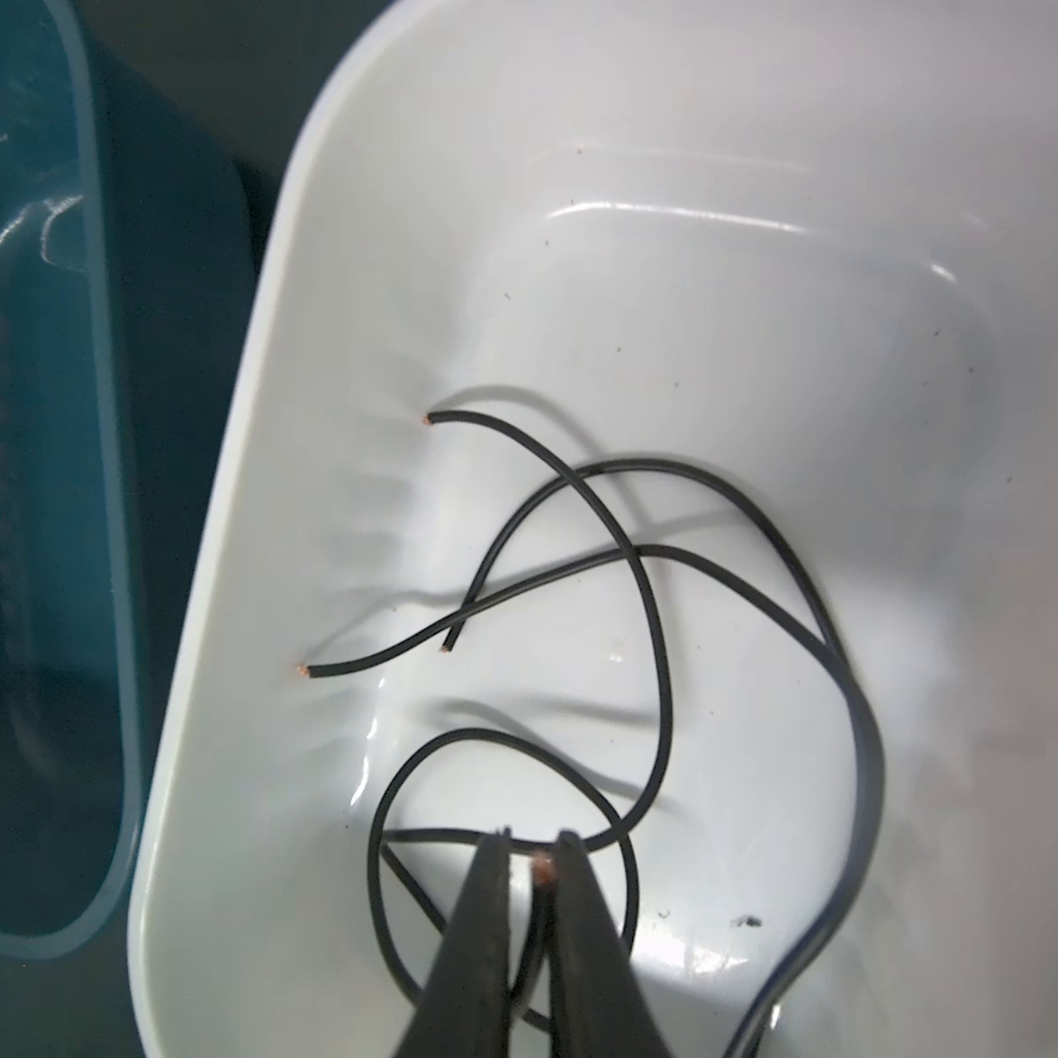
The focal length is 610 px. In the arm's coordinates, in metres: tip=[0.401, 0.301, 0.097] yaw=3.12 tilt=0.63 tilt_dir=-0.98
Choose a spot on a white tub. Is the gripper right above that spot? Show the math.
White tub: at (213, 561)
Going straight down, the gripper lands at: (627, 733)
Error right in the image ≈ -0.075 m
Error up in the image ≈ 0.044 m
Image right, in the arm's axes = (cos(yaw), sin(yaw)) = (cos(3.12), sin(3.12)) = (-1.000, 0.022)
Image up, in the arm's axes = (-sin(yaw), cos(yaw)) = (-0.022, -1.000)
Move = error right × image right + error up × image up = -0.075 × (-1.000, 0.022) + 0.044 × (-0.022, -1.000) = (0.074, -0.046) m
New position = tip + move = (0.401, 0.301) + (0.074, -0.046) = (0.475, 0.255) m
Length of the move = √(0.074² + (-0.046)²) = 0.087 m
Lined up (within 0.02 m)? 0.087 ≥ 0.02, so no
